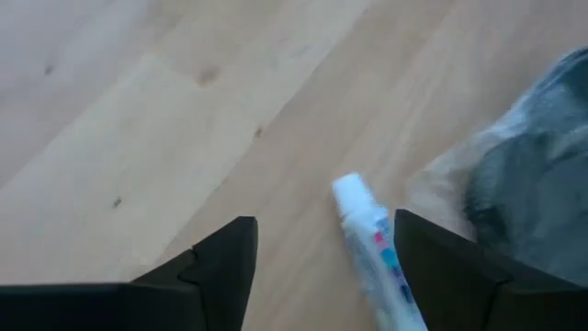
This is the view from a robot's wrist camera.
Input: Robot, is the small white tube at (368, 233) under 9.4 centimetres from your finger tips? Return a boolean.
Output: True
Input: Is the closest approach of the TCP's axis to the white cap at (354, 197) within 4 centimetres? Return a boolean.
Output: True
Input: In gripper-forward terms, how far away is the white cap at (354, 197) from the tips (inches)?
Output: The white cap at (354, 197) is 1.5 inches ahead.
